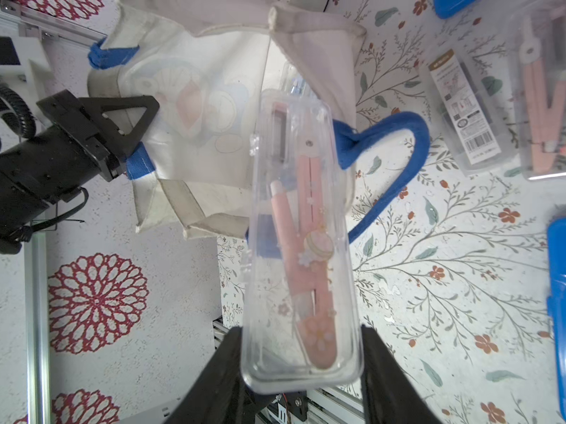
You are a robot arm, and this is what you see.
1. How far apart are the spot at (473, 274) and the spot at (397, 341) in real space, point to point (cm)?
12.9 centimeters
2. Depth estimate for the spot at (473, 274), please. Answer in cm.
23.1 centimeters
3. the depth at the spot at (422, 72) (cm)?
26.0 centimeters
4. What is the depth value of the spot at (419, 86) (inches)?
10.4 inches
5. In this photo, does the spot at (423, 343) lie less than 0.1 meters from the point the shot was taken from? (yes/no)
no
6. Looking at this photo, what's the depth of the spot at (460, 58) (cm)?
22.6 centimeters
